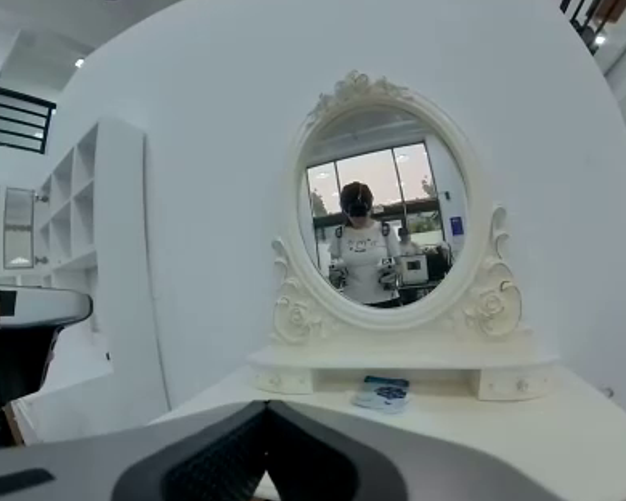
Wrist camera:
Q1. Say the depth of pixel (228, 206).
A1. About 0.82 m.

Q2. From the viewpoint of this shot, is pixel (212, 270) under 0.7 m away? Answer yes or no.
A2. No.

